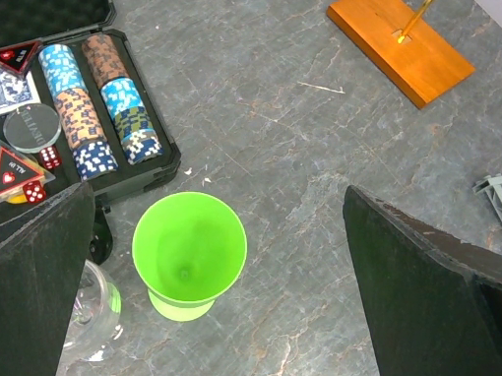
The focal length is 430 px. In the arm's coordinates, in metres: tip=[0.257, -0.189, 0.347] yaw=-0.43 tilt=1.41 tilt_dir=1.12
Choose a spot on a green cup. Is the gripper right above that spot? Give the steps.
Green cup: pixel (189, 239)
Spot straight below the gripper: (185, 326)
Gap right in the picture ≈ -0.002 m
Gap up in the picture ≈ 0.060 m
Picture right, in the arm's axes = (cos(yaw), sin(yaw)) = (cos(-0.43), sin(-0.43)) = (0.909, -0.417)
Picture up, in the arm's axes = (-sin(yaw), cos(yaw)) = (0.417, 0.909)
Move = gap right · picture right + gap up · picture up = -0.002 · (0.909, -0.417) + 0.060 · (0.417, 0.909) = (0.023, 0.055) m
Goal = tip + move = (0.257, -0.189) + (0.023, 0.055) = (0.280, -0.134) m
Length of the move = √(0.023² + 0.055²) = 0.060 m
Lined up (within 0.02 m)? 0.060 ≥ 0.02, so no
